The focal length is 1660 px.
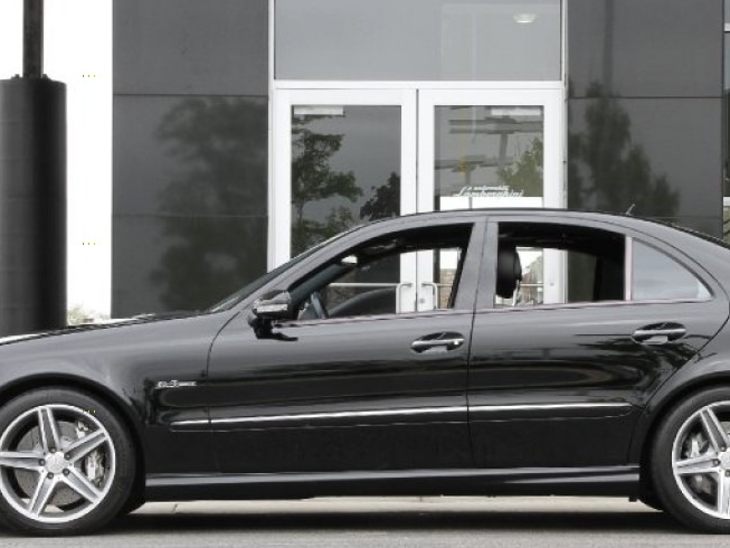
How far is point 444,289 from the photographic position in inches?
320

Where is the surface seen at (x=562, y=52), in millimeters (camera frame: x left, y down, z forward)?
(-1615, -1812, 13500)

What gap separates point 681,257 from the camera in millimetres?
7938

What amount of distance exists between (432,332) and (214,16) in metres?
6.23

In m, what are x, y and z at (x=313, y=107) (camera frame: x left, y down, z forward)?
(0.42, -1.35, 13.52)

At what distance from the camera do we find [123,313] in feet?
43.5

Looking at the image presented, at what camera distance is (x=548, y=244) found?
8.23 m

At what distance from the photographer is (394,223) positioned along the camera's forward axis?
8111 mm

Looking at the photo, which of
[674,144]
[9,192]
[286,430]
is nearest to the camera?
[286,430]

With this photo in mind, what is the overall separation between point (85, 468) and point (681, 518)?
2.80 m

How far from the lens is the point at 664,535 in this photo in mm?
7839

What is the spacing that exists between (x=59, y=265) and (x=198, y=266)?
728 cm

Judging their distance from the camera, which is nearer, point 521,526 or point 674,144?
point 521,526

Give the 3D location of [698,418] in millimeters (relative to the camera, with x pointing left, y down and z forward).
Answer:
(-1549, 674, 7664)

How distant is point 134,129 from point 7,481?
19.3 ft

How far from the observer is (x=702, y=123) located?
13.2 meters

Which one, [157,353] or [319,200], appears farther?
[319,200]

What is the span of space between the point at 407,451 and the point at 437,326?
0.60 metres

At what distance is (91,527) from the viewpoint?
7803 millimetres

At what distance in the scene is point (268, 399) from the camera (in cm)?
773

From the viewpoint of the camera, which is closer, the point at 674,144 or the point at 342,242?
the point at 342,242

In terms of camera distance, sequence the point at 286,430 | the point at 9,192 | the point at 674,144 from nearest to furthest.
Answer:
1. the point at 286,430
2. the point at 674,144
3. the point at 9,192

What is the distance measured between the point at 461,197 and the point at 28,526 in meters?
6.38
